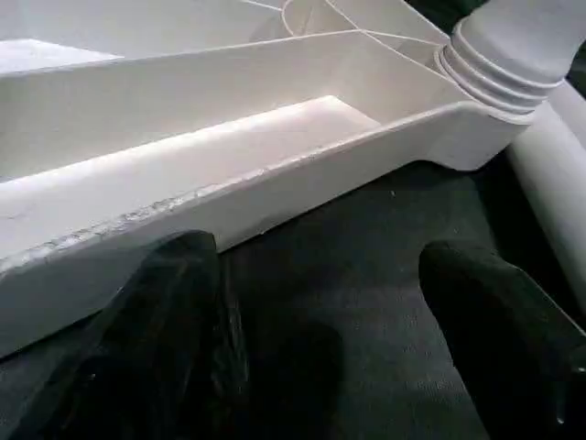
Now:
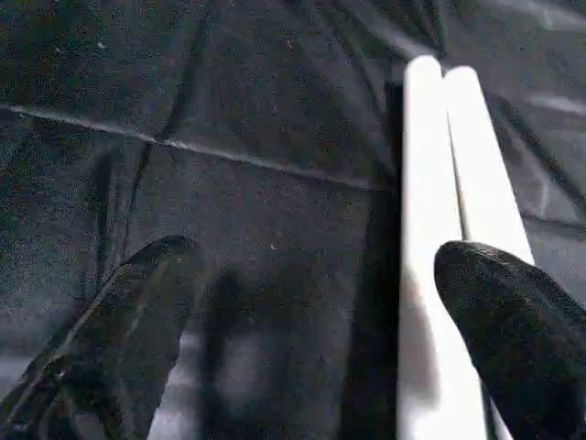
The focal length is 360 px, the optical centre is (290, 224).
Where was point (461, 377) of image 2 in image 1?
out of view
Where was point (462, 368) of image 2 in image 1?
out of view
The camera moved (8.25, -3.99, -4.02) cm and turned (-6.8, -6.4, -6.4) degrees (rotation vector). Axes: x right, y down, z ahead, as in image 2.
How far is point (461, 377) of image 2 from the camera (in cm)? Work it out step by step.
Match in image 1: out of view, so can't triangulate
Estimated depth ~ 11.6 cm
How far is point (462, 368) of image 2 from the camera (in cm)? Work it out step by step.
Match in image 1: out of view, so can't triangulate
Estimated depth ~ 11.7 cm
